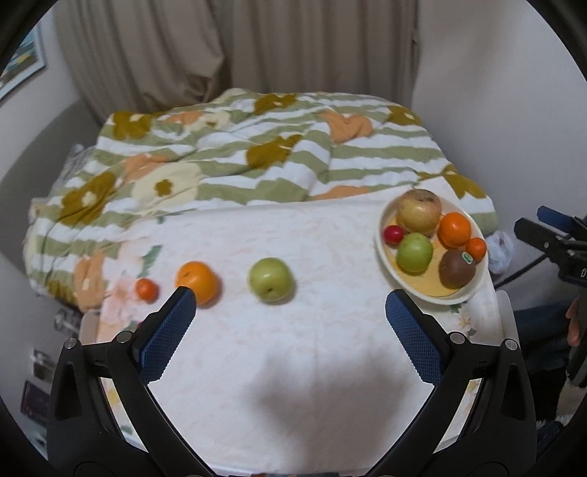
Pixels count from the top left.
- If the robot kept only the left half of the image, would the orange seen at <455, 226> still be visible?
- No.
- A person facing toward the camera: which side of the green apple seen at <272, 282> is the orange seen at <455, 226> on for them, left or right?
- Left.
